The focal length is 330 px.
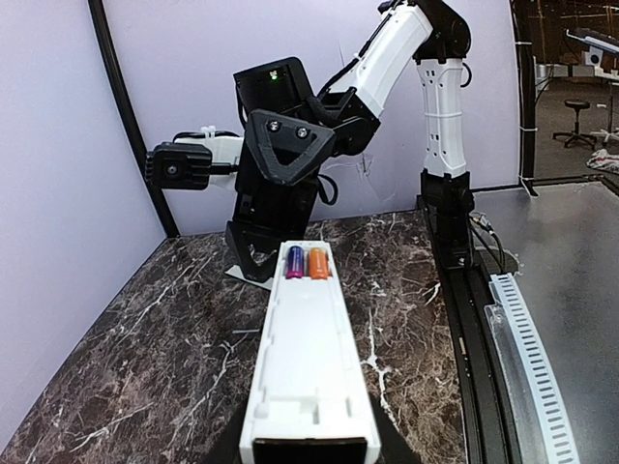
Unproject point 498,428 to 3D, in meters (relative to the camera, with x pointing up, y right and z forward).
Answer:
(-0.216, 0.218, 0.279)

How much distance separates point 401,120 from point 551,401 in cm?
64.0

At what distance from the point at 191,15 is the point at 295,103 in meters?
0.591

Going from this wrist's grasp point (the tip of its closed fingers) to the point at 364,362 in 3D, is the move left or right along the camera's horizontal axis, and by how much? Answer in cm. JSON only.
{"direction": "right", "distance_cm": 8.2}

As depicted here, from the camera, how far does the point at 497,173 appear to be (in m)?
0.720

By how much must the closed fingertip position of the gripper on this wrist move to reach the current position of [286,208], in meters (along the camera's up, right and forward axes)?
(0.075, -0.015, 0.188)

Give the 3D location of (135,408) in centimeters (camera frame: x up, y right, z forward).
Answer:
(-26.4, -25.0, 41.1)

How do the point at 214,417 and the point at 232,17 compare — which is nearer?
the point at 214,417

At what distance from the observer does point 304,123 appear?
0.233 m

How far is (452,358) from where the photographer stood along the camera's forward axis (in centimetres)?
38.5

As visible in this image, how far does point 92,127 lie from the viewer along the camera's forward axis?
0.703 meters

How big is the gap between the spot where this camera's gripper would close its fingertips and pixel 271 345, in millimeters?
24

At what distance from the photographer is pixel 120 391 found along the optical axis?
1.462 feet

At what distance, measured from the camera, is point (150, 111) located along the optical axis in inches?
32.18

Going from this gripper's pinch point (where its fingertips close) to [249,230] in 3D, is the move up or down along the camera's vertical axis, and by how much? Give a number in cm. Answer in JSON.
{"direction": "up", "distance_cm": 5.6}

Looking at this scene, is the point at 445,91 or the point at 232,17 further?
the point at 232,17

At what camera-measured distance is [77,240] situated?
2.117 feet

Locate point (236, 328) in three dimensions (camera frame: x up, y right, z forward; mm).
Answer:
(-159, -109, 535)

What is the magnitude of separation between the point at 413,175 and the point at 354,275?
33.9 centimetres

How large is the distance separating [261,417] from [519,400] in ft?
1.253

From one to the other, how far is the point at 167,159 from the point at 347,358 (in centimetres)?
21.9

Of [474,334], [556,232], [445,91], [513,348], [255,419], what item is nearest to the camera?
[255,419]

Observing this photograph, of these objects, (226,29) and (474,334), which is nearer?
(474,334)

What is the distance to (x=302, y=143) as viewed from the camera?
0.230 m

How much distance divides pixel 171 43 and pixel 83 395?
81.2 centimetres

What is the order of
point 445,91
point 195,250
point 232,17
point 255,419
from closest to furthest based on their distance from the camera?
point 255,419, point 445,91, point 232,17, point 195,250

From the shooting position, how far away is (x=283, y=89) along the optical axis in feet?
1.000
